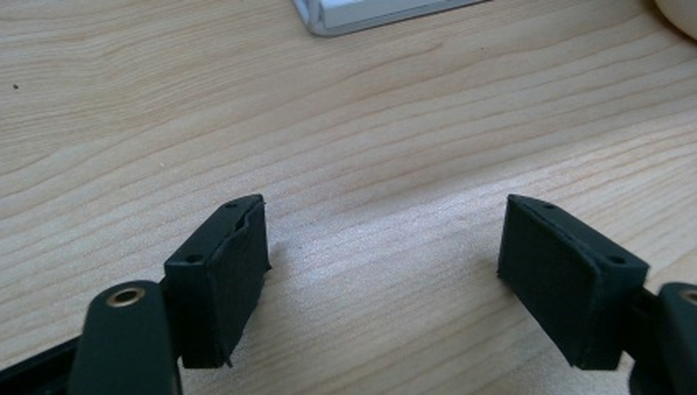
Which sits in front relative to the camera, the surface at column 632, row 175 or the surface at column 664, row 22?

the surface at column 632, row 175

Find the depth of the surface at column 485, row 269. (in centimeters)

10.6 centimetres

At what distance from the camera does the surface at column 423, row 84 appear? (in centimeters)

14.3 centimetres

How far is it from the surface at column 443, row 331 over to the surface at column 485, row 269? (in centimeters)

2.3 centimetres

Estimate the distance from the camera to the surface at column 255, row 223. (in centimeters)

8.3 centimetres

